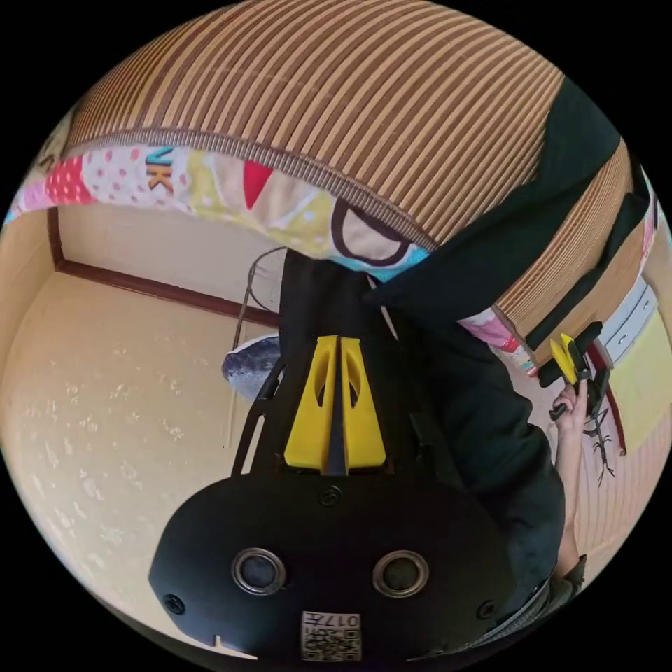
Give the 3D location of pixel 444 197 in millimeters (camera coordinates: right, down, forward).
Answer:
(105, -143, 148)

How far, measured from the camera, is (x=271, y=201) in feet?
0.499

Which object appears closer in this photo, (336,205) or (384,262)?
(336,205)

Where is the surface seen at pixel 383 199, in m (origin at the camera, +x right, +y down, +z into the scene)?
(0.041, -0.131, 0.151)

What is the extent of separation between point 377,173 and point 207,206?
6.69 inches

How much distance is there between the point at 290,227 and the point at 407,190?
4.76 inches

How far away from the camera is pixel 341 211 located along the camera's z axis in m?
0.161

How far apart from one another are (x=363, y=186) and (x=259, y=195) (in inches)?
3.76

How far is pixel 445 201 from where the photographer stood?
15.1cm

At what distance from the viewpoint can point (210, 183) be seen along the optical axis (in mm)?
121

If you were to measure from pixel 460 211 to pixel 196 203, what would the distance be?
0.276m

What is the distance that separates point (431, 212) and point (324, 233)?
0.113m

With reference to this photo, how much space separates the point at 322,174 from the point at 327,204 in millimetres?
30

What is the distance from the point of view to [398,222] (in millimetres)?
170

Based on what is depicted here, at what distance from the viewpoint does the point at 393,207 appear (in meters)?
0.158

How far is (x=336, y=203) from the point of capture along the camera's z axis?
154 mm

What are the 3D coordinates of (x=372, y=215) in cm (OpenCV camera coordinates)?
(3.2, -12.1, 16.4)

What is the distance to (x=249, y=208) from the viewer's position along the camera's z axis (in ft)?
0.509

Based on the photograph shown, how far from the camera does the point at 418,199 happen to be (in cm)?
15.1

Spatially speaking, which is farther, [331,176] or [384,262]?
[384,262]
